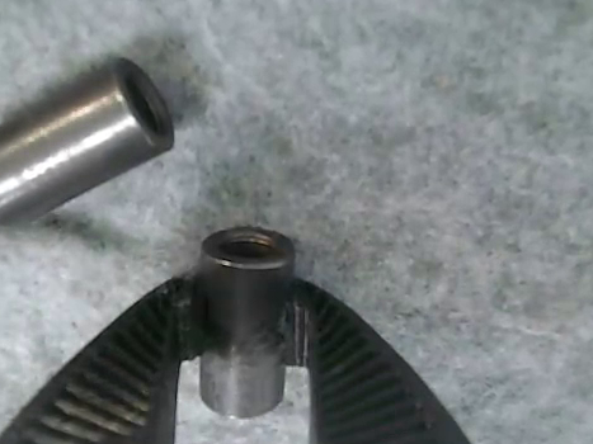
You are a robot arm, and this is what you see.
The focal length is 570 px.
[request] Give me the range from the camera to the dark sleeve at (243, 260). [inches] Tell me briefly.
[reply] The z-distance from the camera to the dark sleeve at (243, 260) is 4.1 inches.
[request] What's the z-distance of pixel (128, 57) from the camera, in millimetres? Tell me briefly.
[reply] The distance between the lens and pixel (128, 57) is 104 millimetres.
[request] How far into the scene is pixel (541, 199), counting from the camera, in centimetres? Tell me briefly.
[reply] Pixel (541, 199) has a depth from the camera of 11.3 centimetres.
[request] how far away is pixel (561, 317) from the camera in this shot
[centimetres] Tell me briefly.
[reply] Measured from the camera, pixel (561, 317) is 12.2 centimetres away.
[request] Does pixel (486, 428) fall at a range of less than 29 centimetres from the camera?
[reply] yes
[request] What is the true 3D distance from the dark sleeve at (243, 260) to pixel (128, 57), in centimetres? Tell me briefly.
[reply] The distance separating the dark sleeve at (243, 260) and pixel (128, 57) is roughly 4.3 centimetres.
